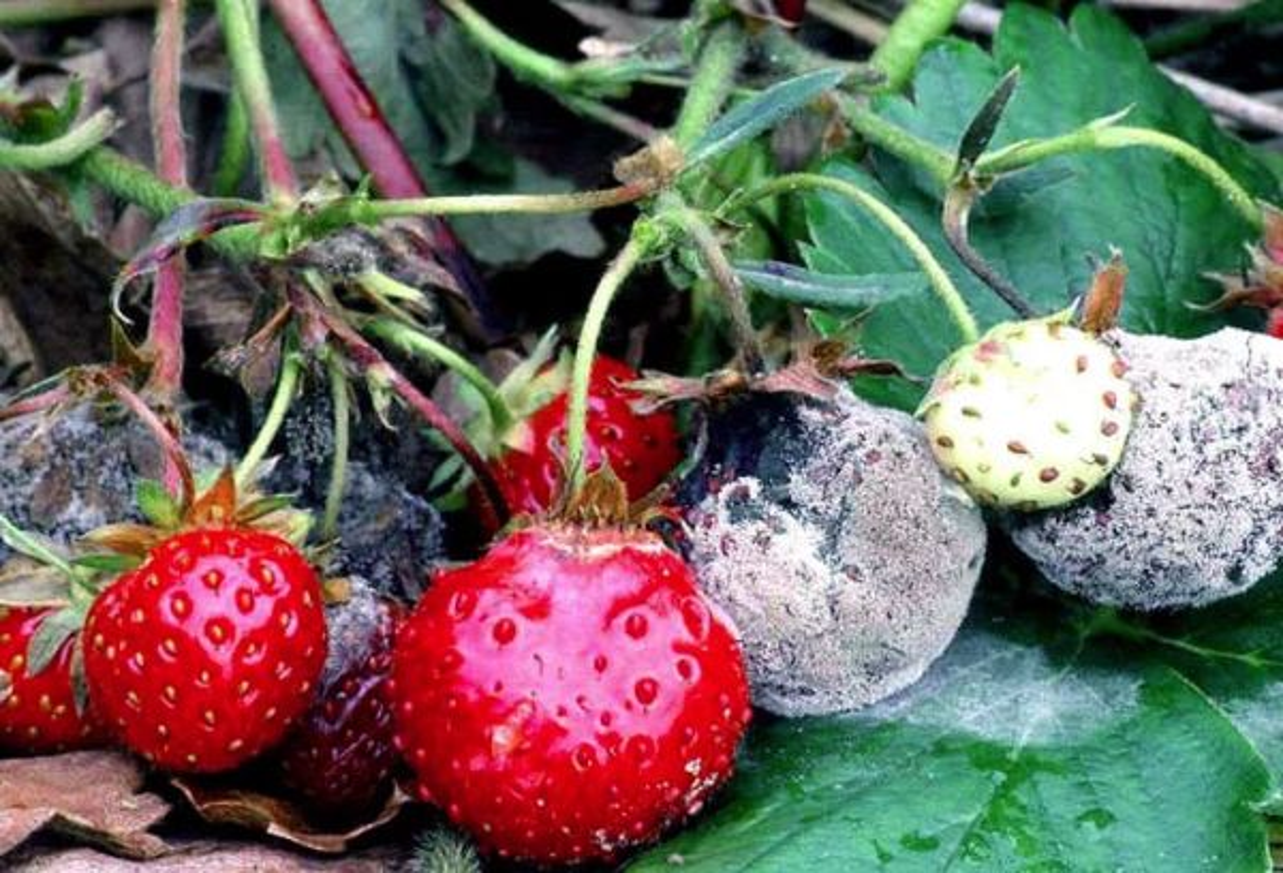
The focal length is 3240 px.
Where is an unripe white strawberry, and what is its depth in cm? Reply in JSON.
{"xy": [1029, 414], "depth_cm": 32.2}
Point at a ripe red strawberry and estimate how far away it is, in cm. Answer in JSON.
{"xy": [567, 692], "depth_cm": 31.7}
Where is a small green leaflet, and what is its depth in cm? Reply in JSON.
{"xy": [826, 285], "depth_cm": 34.1}
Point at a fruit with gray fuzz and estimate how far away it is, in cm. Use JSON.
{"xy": [832, 548], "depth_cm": 33.4}
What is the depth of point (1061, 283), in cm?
38.3
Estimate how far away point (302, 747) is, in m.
0.346
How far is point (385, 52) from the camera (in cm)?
43.2
